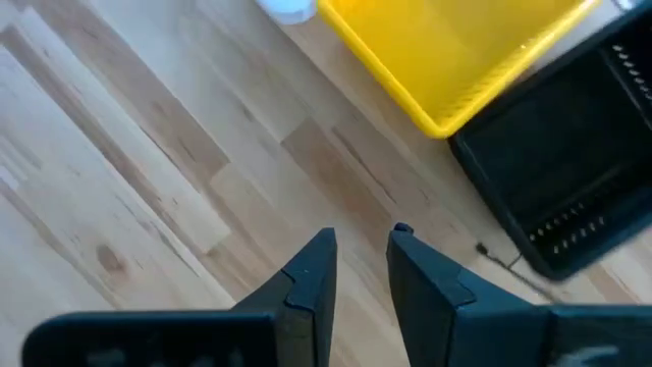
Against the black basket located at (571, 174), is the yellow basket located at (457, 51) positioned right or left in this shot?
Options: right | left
left
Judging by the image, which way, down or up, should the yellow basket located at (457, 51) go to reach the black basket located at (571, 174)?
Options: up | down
down
